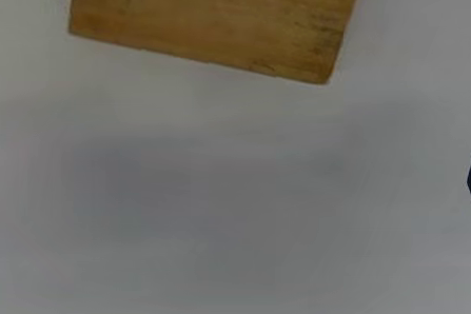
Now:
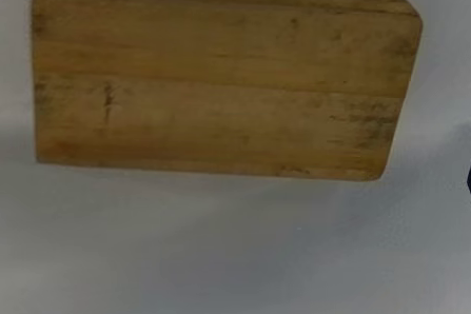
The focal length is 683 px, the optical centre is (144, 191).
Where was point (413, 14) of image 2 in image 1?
out of view
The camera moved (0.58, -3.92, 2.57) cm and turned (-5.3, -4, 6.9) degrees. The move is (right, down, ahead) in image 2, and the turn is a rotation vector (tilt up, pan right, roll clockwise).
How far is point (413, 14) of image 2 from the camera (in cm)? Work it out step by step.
Same point in image 1: out of view, so can't triangulate
Depth: about 10.7 cm
